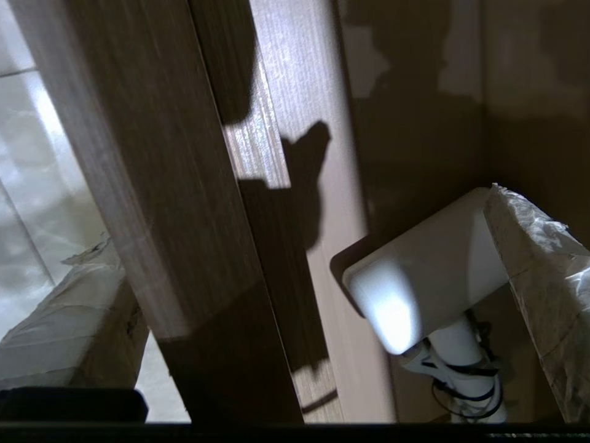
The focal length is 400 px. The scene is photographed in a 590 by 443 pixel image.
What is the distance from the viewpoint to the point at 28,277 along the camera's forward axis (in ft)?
1.666

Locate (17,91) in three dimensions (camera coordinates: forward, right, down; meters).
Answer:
(0.437, -0.304, -0.142)

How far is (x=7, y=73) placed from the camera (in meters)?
0.429

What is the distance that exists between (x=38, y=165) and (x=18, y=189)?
3.8 cm

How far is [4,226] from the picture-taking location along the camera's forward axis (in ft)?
1.577

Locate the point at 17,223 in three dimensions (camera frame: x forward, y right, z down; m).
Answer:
(0.482, -0.336, 0.002)

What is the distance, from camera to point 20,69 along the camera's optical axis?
0.430m

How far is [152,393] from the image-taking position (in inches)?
24.46

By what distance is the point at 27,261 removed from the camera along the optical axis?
501mm

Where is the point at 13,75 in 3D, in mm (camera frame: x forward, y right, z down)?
(430, -304, -158)

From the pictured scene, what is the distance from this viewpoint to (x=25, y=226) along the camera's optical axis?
48.6 cm

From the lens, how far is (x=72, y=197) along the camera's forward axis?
48.6 cm

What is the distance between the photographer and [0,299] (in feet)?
1.672
